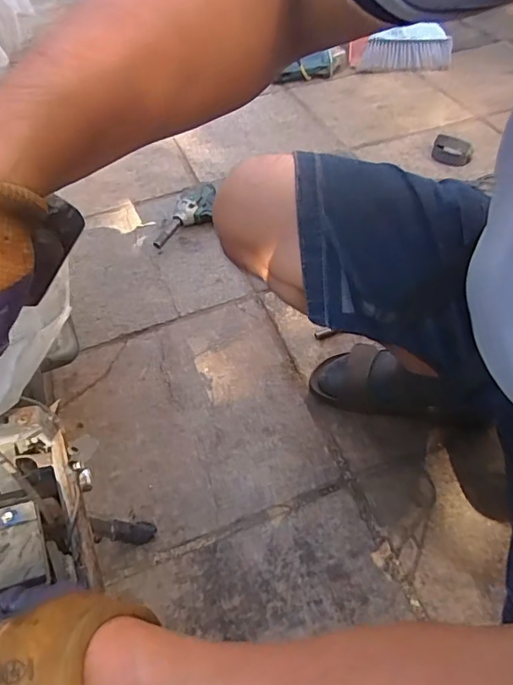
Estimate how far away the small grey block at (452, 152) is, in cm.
120.4
